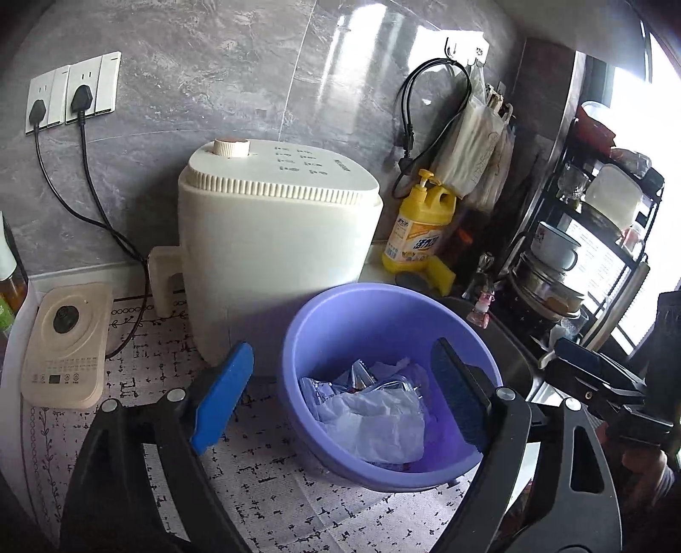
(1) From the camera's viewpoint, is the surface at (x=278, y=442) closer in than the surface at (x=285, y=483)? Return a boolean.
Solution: false
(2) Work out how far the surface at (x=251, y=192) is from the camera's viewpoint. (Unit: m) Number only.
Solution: 0.173
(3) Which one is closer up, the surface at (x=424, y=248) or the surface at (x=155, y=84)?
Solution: surface at (x=155, y=84)
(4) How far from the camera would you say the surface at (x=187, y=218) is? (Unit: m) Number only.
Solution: 0.188
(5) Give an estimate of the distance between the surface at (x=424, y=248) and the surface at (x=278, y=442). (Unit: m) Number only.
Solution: 0.486
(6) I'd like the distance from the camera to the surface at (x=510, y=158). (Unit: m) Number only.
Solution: 0.510
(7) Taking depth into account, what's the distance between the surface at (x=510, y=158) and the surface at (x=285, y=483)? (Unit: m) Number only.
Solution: 0.771
